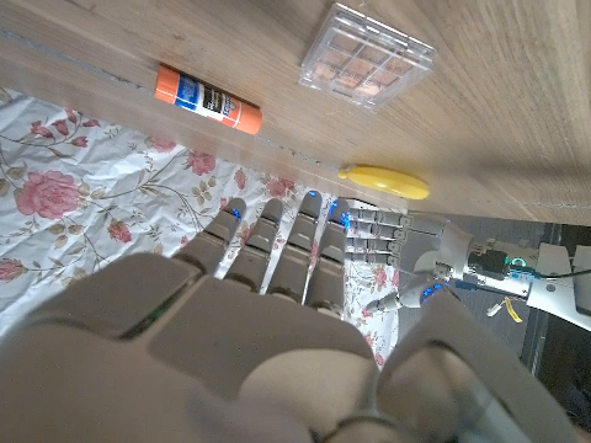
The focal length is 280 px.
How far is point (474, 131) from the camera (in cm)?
26.5
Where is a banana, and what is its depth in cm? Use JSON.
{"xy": [383, 183], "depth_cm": 46.0}
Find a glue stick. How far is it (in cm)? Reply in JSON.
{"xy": [208, 99], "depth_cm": 27.6}
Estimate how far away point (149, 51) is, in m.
0.24
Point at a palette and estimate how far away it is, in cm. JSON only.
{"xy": [368, 57], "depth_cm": 18.1}
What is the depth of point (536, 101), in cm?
20.2
